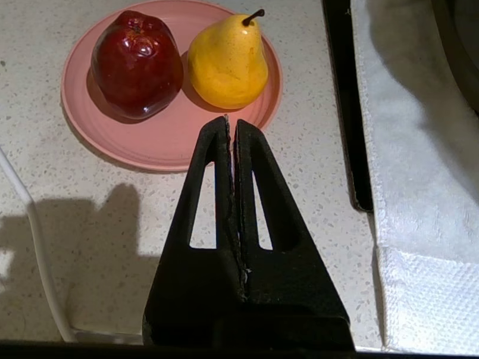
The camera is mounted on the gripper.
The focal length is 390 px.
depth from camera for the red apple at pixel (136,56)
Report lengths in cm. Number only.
28.8
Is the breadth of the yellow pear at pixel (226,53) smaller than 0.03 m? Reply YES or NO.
NO.
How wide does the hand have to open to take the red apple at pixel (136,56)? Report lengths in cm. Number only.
7.5
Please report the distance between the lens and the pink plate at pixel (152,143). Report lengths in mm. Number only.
342
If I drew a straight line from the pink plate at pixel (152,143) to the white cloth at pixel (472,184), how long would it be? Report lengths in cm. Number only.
26.9
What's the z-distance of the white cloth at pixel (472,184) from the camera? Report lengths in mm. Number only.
318
